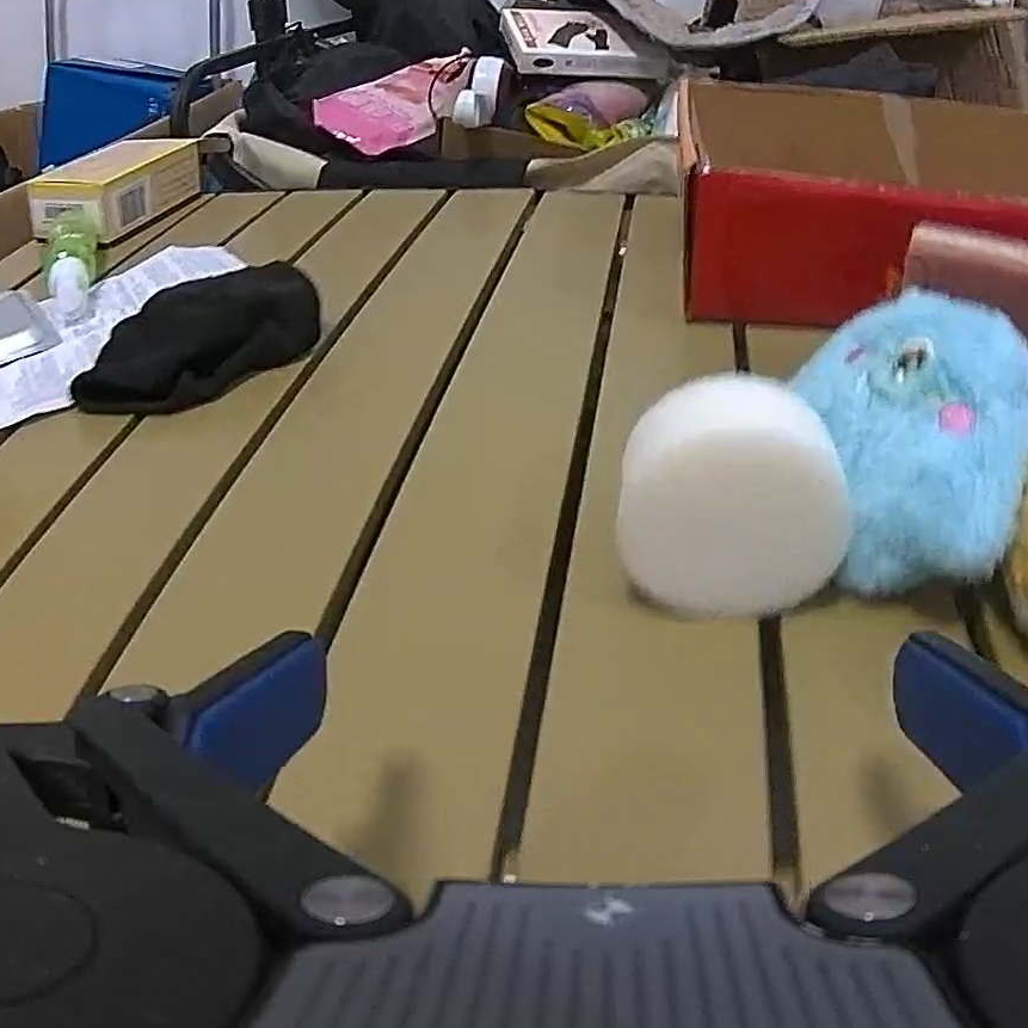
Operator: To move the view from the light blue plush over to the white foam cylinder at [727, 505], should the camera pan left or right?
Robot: left
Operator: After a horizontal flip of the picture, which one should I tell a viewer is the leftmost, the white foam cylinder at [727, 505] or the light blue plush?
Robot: the light blue plush
